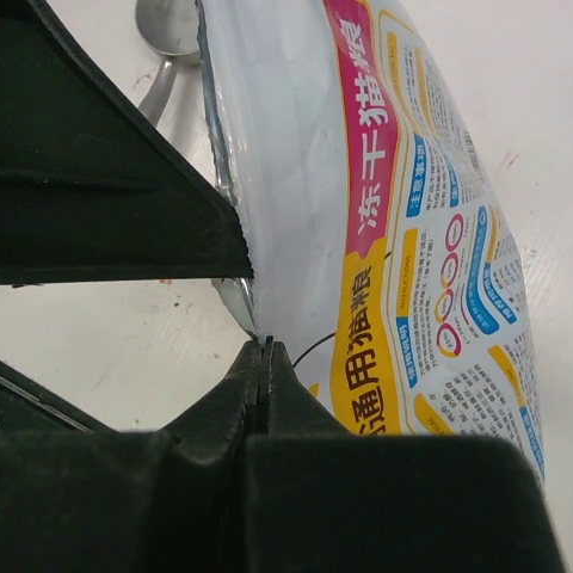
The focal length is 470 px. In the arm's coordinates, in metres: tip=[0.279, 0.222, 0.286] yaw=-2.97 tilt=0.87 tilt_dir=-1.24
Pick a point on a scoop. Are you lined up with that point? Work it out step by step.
Scoop: at (168, 23)
Spot straight below the gripper: (334, 305)
Offset right in the image ≈ -0.150 m
Offset up in the image ≈ 0.260 m
Image right, in the arm's axes = (cos(yaw), sin(yaw)) = (cos(-2.97), sin(-2.97)) = (-0.985, -0.171)
Image up, in the arm's axes = (-sin(yaw), cos(yaw)) = (0.171, -0.985)
Move = offset right × image right + offset up × image up = -0.150 × (-0.985, -0.171) + 0.260 × (0.171, -0.985) = (0.192, -0.230) m
New position = tip + move = (0.279, 0.222) + (0.192, -0.230) = (0.471, -0.008) m
Length of the move = √(0.192² + (-0.230)²) = 0.300 m
Lined up (within 0.02 m)? 0.300 ≥ 0.02, so no
